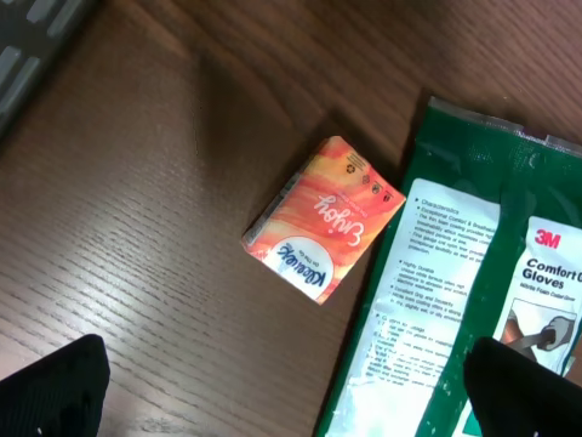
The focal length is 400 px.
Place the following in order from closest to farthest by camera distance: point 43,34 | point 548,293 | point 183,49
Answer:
1. point 43,34
2. point 183,49
3. point 548,293

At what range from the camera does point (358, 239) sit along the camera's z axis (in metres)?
0.208

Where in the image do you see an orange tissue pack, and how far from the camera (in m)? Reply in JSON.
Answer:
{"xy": [324, 219], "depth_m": 0.202}

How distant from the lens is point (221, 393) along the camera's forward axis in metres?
0.237

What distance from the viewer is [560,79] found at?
0.251 metres

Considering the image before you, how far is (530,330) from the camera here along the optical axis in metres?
0.228

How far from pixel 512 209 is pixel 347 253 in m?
0.098

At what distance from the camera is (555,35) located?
9.66 inches

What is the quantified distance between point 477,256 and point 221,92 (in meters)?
0.166

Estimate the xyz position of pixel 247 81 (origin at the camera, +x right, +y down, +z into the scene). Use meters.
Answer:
(-0.023, -0.073, 0.211)

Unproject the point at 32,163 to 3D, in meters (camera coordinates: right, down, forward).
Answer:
(-0.131, -0.028, 0.195)

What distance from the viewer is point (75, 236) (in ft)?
0.673

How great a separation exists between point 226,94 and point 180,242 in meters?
0.084

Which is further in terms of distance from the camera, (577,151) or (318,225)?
(577,151)

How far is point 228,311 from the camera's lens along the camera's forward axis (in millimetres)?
229

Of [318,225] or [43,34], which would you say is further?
[318,225]

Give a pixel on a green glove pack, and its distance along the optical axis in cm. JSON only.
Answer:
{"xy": [474, 302], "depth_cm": 22.4}

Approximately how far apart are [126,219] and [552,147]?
0.242m

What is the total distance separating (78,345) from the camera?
3.44 inches
